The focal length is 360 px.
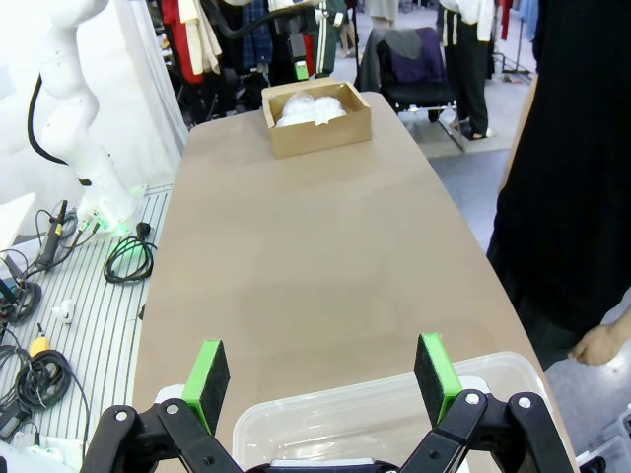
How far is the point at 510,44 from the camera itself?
3409mm

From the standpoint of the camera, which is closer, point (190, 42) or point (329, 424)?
point (329, 424)

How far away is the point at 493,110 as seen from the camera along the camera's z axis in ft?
8.953

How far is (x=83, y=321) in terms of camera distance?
73.5 cm

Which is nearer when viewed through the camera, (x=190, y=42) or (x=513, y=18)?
(x=190, y=42)

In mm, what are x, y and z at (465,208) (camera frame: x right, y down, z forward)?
(855, -201, 1921)

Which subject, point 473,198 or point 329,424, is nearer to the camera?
point 329,424

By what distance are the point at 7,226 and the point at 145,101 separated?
3.513ft

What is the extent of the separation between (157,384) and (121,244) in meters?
0.529

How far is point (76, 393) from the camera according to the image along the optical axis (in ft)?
1.972

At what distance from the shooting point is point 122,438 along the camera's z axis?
0.076m

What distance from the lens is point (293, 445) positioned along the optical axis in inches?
15.80

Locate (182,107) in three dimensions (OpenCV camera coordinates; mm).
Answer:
(-1025, -1050, 2522)

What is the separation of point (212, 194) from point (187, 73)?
4.960 feet

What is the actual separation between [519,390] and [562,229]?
319 mm

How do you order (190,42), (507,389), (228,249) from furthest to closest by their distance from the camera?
(190,42), (228,249), (507,389)

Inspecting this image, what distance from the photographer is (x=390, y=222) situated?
65.0 cm

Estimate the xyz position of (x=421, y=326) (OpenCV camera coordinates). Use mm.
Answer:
(153, 120, 496)

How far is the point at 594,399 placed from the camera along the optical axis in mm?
1062

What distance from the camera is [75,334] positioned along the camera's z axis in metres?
0.709

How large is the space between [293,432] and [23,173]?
2.254 metres

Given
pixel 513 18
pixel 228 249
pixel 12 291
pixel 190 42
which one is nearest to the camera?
pixel 228 249

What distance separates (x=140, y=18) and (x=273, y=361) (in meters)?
2.024
